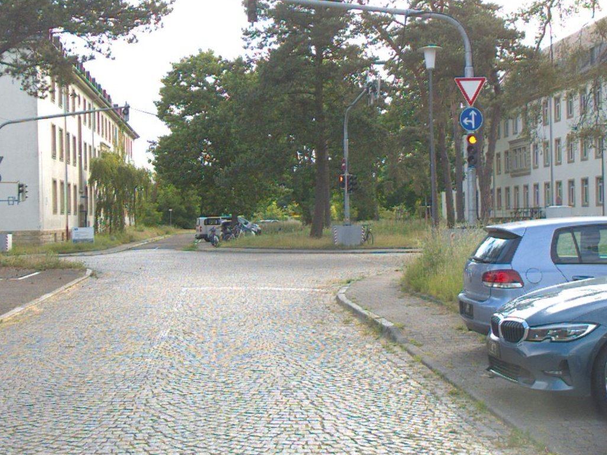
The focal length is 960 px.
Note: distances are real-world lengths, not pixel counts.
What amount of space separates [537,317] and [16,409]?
440 cm

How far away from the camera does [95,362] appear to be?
10.6 metres

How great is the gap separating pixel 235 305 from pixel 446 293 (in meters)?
3.89

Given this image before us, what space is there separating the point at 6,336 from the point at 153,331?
2249mm

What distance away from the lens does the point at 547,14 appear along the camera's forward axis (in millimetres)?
27983

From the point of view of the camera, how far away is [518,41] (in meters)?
46.0

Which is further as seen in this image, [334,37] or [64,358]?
[334,37]

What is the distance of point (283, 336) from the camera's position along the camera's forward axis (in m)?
13.0

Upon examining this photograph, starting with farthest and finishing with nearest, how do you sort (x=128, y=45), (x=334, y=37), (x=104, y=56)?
(x=334, y=37) > (x=128, y=45) > (x=104, y=56)

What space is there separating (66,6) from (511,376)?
23095 mm

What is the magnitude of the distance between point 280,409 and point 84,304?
11.8 m

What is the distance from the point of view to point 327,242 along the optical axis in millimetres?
47921

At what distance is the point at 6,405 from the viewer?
27.0 feet

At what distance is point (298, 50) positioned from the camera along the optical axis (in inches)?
2121

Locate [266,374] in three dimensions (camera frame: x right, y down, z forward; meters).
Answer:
(-0.38, 1.40, 9.58)

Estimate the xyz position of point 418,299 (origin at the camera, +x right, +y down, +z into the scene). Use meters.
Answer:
(2.03, 1.22, 17.07)

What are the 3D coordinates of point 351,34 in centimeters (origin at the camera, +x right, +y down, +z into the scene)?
(271, -1041, 5426)

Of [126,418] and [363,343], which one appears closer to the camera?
[126,418]

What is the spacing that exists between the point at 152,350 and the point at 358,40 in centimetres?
4563

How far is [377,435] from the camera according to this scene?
7.00 meters

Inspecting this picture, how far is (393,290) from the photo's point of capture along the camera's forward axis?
19.8m

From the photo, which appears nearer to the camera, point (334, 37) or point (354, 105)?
point (354, 105)

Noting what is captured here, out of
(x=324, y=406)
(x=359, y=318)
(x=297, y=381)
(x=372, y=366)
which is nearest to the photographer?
(x=324, y=406)
